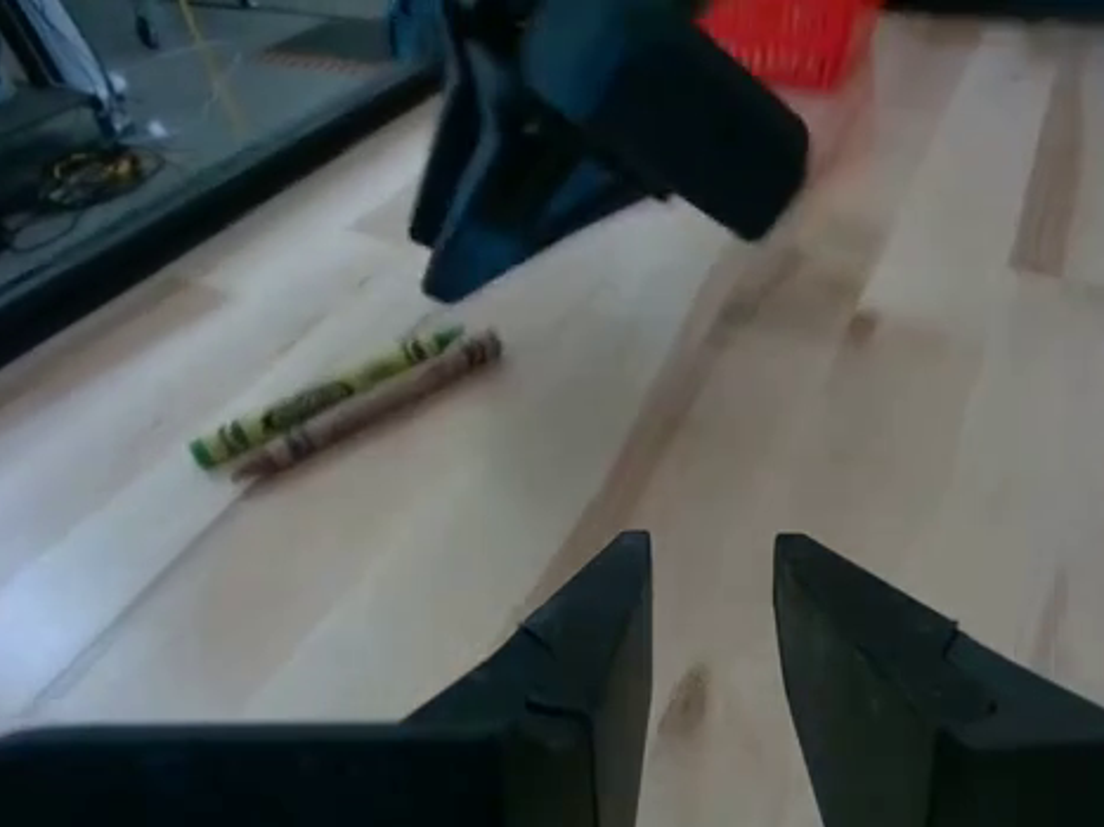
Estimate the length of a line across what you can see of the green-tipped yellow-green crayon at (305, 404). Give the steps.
Actual span ≈ 8.9 cm
Endpoints: (195, 457), (462, 331)
Apparent span = √((462 - 195)² + (457 - 331)²) = 295 px
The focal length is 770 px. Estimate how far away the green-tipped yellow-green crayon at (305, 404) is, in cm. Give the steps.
Distance from the camera = focal length · actual span / apparent span = 770 · 8.9 / 295 = 23.2 cm
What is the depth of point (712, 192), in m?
0.158
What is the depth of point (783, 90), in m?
0.400
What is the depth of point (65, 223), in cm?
210.0
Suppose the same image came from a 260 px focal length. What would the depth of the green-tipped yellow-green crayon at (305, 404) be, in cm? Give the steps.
Distance from the camera = focal length · actual span / apparent span = 260 · 8.9 / 295 = 7.8 cm
